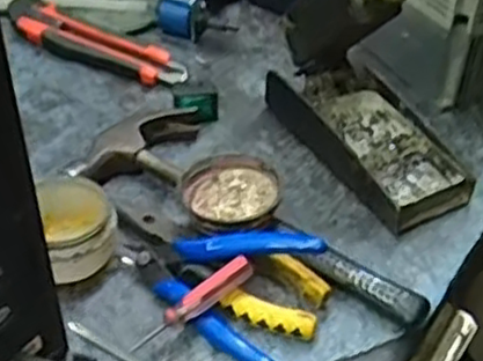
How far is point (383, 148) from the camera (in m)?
0.567
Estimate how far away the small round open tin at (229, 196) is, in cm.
51.5
